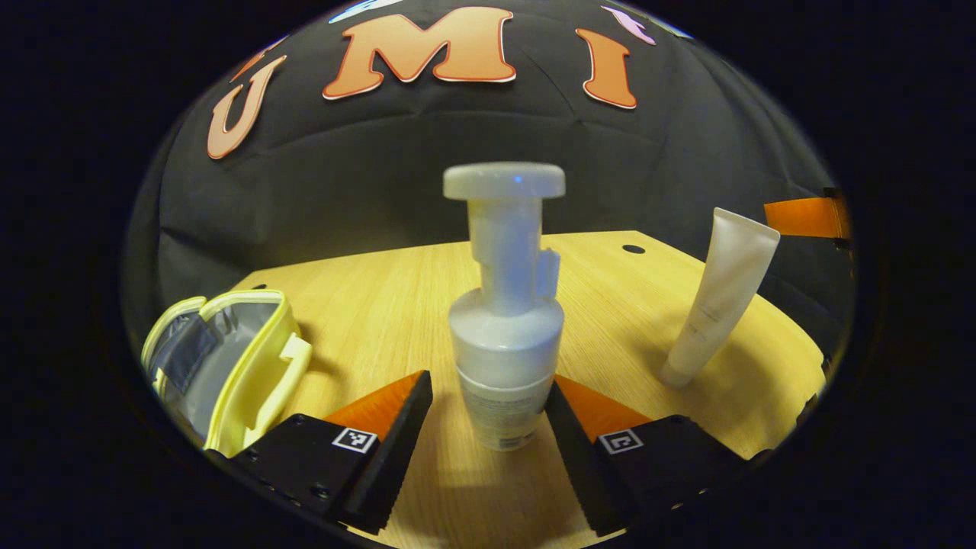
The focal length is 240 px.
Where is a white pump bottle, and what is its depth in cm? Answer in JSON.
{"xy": [505, 335], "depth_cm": 8.0}
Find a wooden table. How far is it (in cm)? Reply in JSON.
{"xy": [381, 305], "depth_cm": 32.8}
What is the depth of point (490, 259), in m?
0.076
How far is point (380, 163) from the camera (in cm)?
40.8
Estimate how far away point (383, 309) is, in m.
0.316
